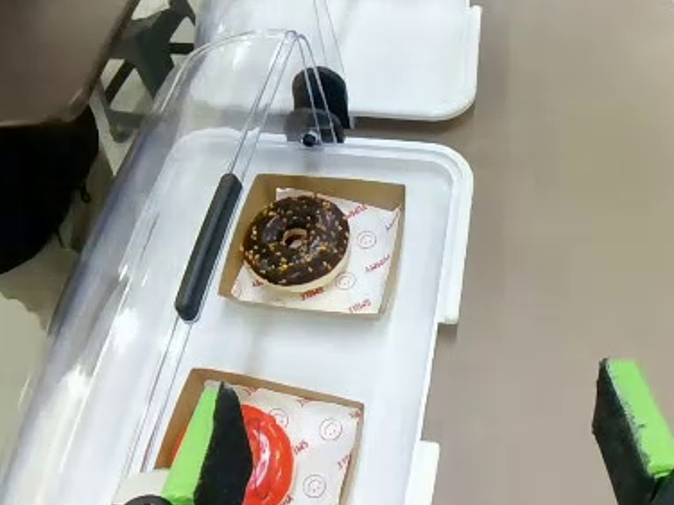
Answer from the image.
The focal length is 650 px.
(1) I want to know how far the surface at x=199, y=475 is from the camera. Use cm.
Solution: Approximately 12.0 cm
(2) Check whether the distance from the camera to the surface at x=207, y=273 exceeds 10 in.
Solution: Yes
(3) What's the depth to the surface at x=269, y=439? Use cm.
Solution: Approximately 46.6 cm
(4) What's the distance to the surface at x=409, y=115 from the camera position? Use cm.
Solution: Approximately 62.4 cm
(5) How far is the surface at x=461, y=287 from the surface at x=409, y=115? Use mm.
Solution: Approximately 194 mm
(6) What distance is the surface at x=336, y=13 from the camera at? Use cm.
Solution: Approximately 74.8 cm
